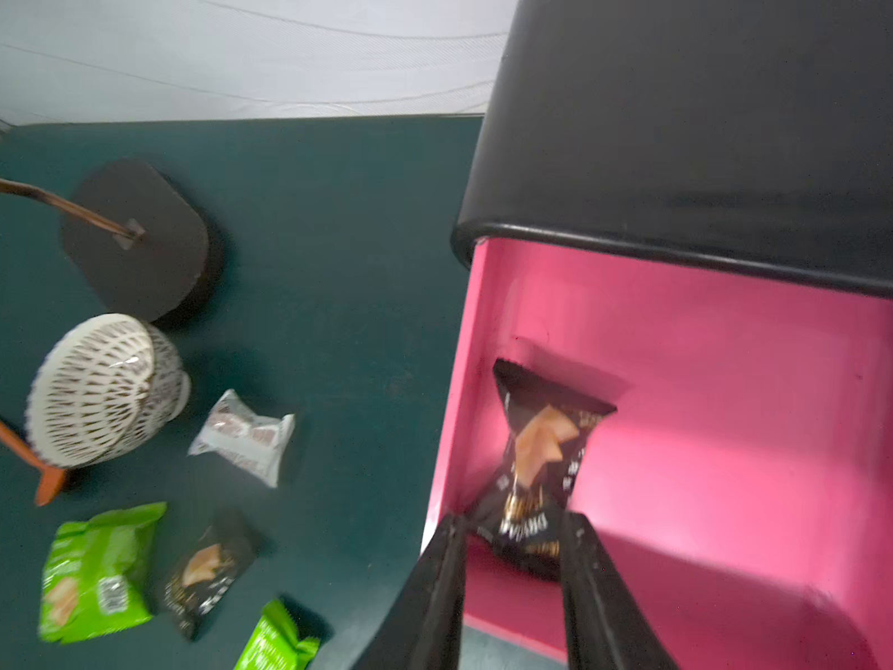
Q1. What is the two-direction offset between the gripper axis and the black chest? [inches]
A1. Right by 3.5 in, then up by 3.6 in

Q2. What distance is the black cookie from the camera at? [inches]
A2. Approx. 6.4 in

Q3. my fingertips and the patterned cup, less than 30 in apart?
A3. Yep

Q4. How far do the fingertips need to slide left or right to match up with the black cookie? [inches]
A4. Right by 0.7 in

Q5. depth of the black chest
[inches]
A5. Approx. 5.6 in

